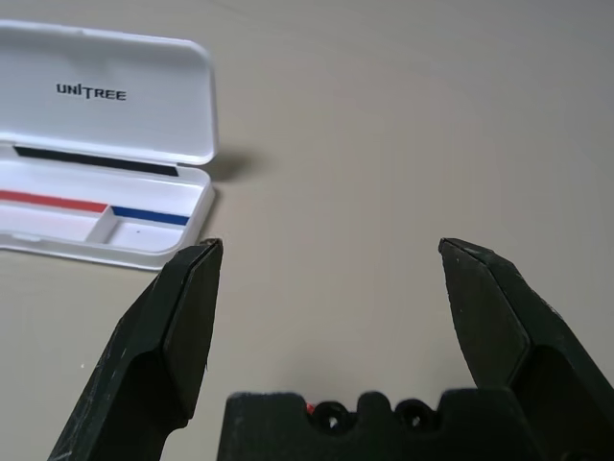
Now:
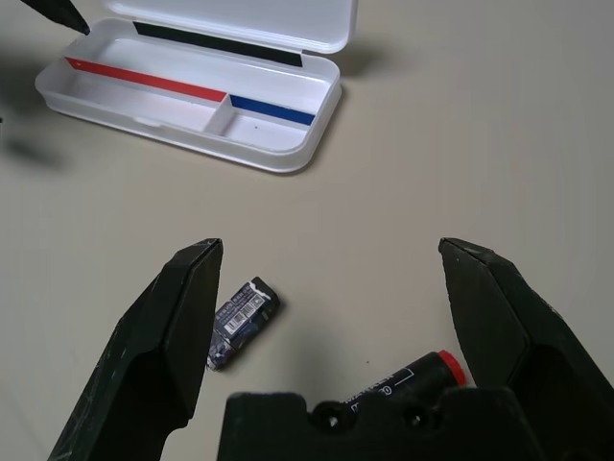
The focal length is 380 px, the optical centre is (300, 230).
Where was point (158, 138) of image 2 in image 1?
[39, 252]
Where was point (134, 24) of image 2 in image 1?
[15, 148]
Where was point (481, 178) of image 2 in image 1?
[333, 252]
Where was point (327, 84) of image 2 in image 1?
[200, 188]
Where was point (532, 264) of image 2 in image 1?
[379, 316]
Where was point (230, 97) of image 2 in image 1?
[112, 208]
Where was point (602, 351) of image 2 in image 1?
[436, 377]
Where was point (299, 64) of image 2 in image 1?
[175, 174]
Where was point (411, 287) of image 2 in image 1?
[284, 354]
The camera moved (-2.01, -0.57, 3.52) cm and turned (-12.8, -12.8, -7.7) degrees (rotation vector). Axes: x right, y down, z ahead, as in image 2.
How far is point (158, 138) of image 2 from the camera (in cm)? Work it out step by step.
Same point in image 1: (39, 252)
Lens distortion: small
Corrected for the turn = (39, 252) rotated by (12.8, 12.8, 7.7) degrees = (150, 142)
Parallax in x = 150 - 158 = -8 px, too small to triangulate
Estimated depth ≈ 23.2 cm
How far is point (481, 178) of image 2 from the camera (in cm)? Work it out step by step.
Same point in image 1: (333, 252)
Lens distortion: small
Corrected for the turn = (333, 252) rotated by (12.8, 12.8, 7.7) degrees = (425, 176)
Parallax in x = 425 - 481 = -56 px
Pixels from centre = 425 - 300 = 125 px
Depth = (focal length × move right - pixels from centre × move ahead) / parallax = (380 × (-2.01) - 125 × 3.52) / (-56) = (-763.8 - 440) / (-56) = -1203.8 / (-56) = 21.5 cm
